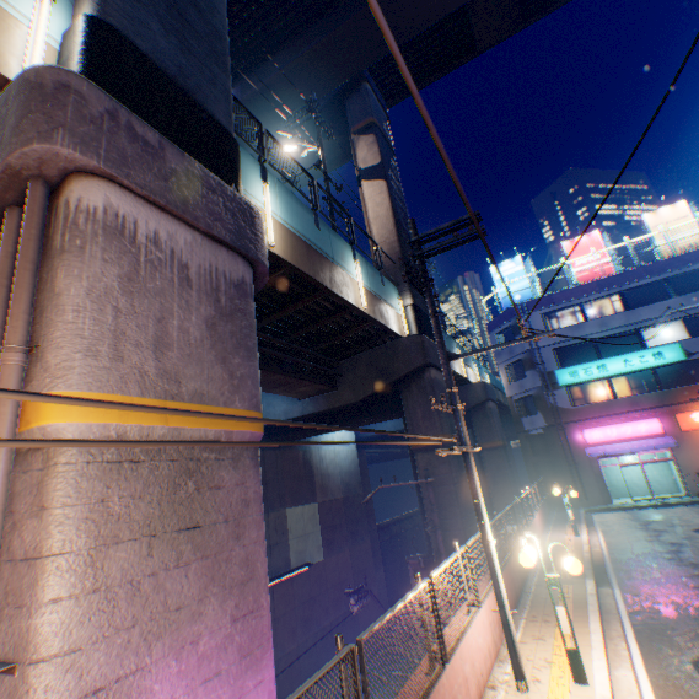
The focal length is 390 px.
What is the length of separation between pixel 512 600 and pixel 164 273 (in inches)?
472

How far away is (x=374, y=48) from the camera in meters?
19.8

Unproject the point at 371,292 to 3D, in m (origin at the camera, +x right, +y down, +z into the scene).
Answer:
(0.83, -2.15, 14.98)

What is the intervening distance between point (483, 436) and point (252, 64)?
2704 cm

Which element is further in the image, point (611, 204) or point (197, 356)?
point (611, 204)

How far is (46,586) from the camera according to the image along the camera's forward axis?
3.45 m

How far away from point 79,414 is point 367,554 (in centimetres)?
2647

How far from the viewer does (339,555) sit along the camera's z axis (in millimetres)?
23740

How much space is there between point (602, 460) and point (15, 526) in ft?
118

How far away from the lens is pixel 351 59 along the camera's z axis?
2016 centimetres

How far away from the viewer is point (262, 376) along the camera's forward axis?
14240 mm

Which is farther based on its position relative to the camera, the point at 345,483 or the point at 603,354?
the point at 603,354

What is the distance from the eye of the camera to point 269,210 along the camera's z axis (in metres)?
9.63

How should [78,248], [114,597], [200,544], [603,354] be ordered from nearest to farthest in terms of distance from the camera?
[114,597] → [78,248] → [200,544] → [603,354]

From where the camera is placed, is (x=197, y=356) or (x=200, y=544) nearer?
(x=200, y=544)

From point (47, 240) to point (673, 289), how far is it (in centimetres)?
3632

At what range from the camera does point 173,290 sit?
542 cm

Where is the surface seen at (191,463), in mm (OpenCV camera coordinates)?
(-2029, 1459, 4985)

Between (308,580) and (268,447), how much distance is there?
7.22m

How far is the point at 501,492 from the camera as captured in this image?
2674 centimetres

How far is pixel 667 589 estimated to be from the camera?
11.5 m

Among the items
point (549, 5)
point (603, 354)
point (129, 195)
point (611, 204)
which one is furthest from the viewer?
point (611, 204)

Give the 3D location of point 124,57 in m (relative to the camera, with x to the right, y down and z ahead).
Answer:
(-3.42, -4.44, 5.79)
